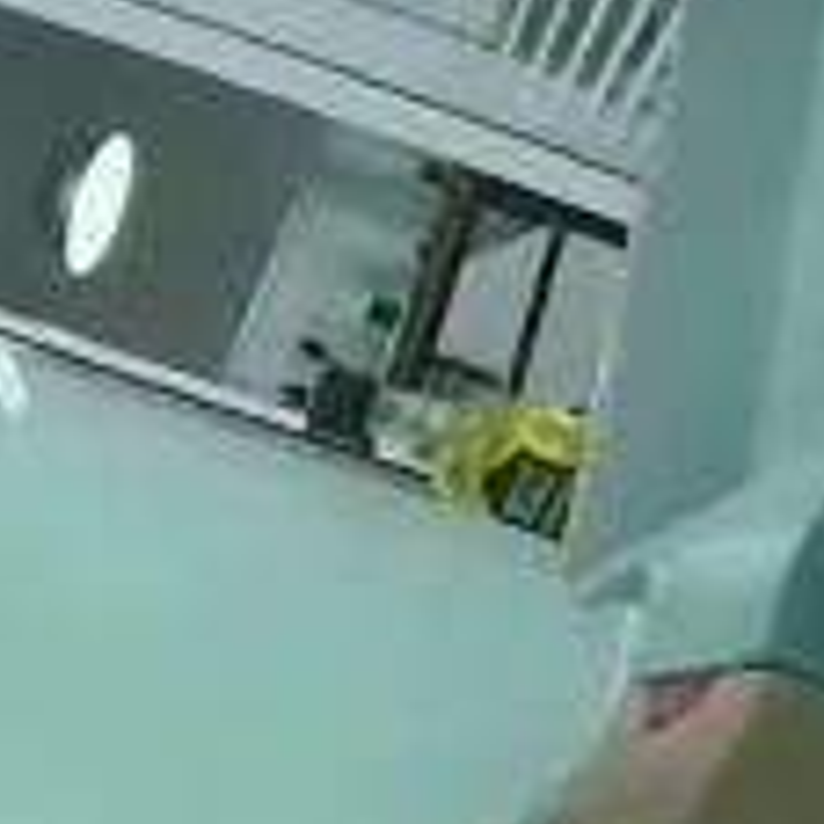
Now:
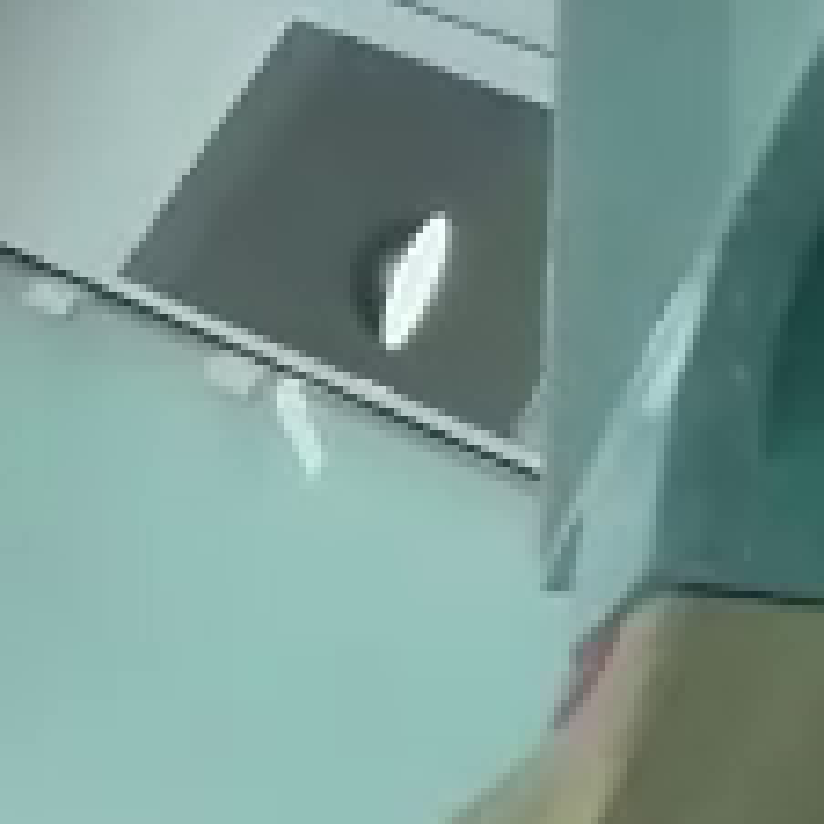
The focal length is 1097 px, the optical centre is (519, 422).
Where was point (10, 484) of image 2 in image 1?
out of view
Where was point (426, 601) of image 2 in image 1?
[85, 531]
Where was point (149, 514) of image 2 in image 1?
out of view
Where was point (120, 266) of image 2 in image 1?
out of view
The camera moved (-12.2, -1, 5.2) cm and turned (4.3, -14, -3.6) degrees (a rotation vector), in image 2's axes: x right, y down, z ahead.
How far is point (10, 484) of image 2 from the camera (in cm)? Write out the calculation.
Same point in image 1: out of view, so can't triangulate
Estimated depth ≈ 162.6 cm
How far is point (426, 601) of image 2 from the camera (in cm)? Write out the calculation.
Same point in image 1: (85, 531)
Lens distortion: too large to triangulate
Estimated depth ≈ 157.8 cm
